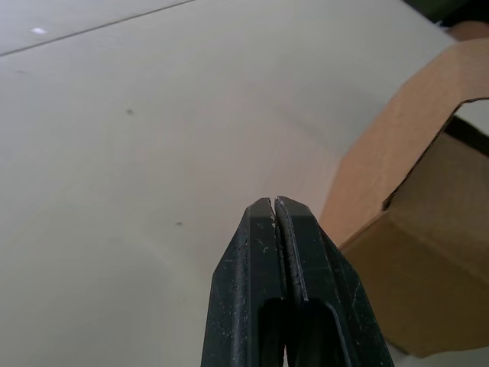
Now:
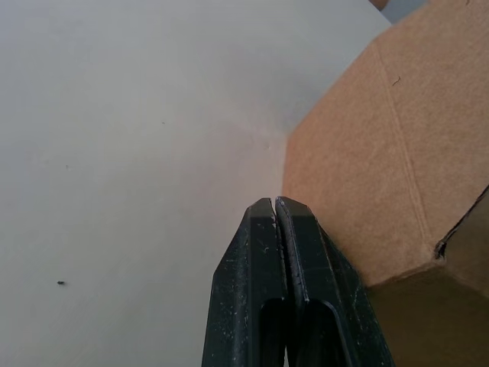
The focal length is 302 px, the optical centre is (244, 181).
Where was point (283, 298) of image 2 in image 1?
on the gripper
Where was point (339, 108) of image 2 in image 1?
[374, 135]
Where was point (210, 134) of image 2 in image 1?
[280, 154]
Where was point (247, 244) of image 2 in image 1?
on the gripper
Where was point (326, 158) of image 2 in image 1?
[358, 170]
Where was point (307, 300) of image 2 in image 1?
on the gripper
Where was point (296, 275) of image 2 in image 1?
on the gripper
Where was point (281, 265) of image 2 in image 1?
on the gripper
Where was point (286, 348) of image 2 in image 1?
on the gripper
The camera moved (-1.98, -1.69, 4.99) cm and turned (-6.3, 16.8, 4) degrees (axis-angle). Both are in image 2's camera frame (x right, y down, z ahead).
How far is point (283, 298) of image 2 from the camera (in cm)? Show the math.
Same point in image 1: it moves with the camera, so can't triangulate
Estimated depth ≈ 5.8 cm
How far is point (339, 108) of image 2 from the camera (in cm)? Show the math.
Same point in image 1: (374, 135)
Lens distortion: small
With the camera's turn undone = (374, 135) rotated by (6.3, -16.8, -4) degrees = (276, 99)
Parallax in x = 276 - 339 = -63 px
Pixels from centre = 276 - 244 = 32 px
Depth = (focal length * move right - pixels from centre * move ahead) / parallax = (302 * (-1.98) - 32 * 4.99) / (-63) = (-597.96 - 159.68) / (-63) = -757.64 / (-63) = 12.0 cm
